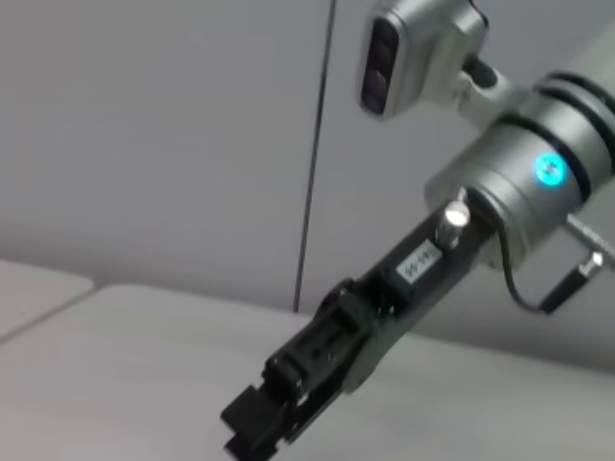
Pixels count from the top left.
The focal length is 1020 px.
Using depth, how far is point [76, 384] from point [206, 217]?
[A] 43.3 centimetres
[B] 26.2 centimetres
B
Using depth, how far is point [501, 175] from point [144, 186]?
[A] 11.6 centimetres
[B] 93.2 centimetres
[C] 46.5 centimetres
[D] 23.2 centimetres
C
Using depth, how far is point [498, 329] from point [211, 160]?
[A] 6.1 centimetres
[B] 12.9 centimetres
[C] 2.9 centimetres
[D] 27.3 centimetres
D
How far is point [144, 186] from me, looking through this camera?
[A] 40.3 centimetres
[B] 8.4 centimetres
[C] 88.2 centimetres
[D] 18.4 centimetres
C
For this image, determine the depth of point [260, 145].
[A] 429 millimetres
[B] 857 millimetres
B
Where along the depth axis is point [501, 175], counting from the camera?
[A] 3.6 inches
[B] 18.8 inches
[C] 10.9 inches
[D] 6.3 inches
B
